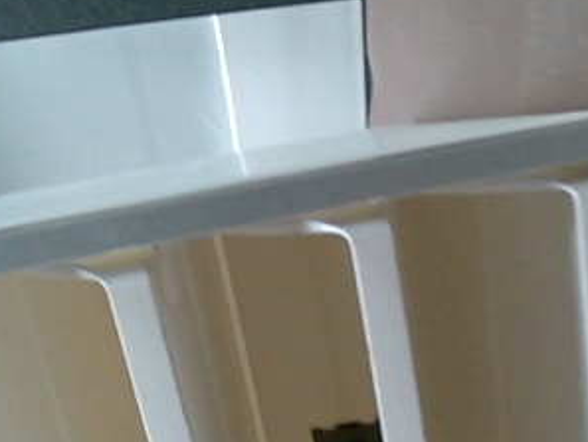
The actual distance between the spot at pixel (398, 228) and the spot at pixel (585, 415) is close to 96 millimeters.
From the lens, the spot at pixel (402, 337) is about 212 millimeters away.
The image puts the spot at pixel (238, 205) at a depth of 202 millimeters.
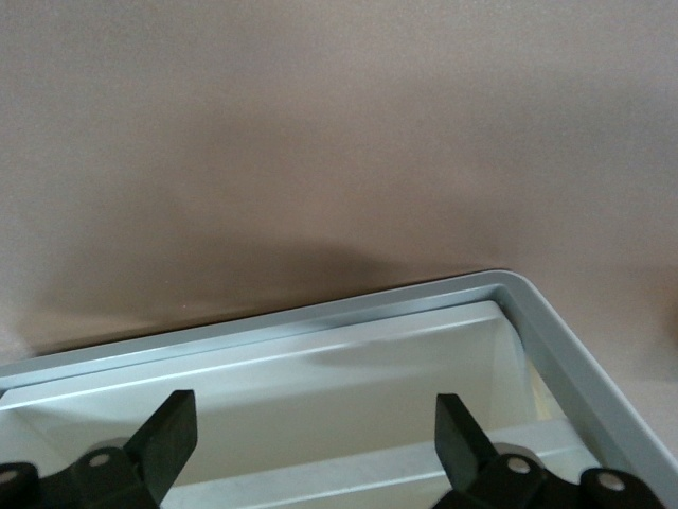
The actual distance between the spot at pixel (239, 195) and the spot at pixel (368, 491) is close to 124 millimeters.
From the lens, the spot at pixel (47, 148) is about 161 millimeters away.
The image puts the spot at pixel (586, 340) at a depth of 236 millimeters.
